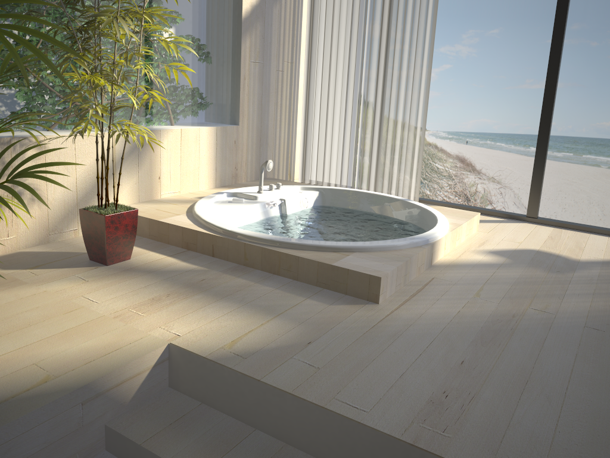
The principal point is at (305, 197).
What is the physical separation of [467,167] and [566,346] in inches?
485

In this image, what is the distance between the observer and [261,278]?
2.55 meters

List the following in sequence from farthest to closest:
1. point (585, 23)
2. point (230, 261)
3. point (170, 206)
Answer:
point (585, 23) → point (170, 206) → point (230, 261)

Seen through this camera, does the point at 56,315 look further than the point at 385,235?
No

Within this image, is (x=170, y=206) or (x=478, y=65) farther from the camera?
(x=478, y=65)

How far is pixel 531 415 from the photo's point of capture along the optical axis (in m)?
1.56

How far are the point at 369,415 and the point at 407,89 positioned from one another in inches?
125

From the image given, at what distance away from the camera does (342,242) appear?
2.67 meters

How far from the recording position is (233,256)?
2.74 meters

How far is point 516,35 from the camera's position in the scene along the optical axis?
42.5ft

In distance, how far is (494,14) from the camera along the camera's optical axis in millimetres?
13001

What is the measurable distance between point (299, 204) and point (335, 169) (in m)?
0.95

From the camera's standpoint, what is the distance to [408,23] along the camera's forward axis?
13.7 ft

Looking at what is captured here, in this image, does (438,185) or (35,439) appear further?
(438,185)

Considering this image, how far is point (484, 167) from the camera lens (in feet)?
45.1

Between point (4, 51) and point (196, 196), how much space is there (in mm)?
1485

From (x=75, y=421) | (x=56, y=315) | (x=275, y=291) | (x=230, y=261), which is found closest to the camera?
(x=75, y=421)

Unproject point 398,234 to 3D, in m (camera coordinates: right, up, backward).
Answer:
(0.61, -0.24, -3.40)

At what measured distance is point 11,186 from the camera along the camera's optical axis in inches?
106

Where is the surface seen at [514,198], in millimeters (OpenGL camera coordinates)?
(5439, -40, -13660)

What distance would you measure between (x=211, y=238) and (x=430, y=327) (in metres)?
1.25

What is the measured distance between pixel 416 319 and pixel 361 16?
9.77 feet

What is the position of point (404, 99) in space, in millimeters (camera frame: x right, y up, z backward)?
(817, 802, -4320)
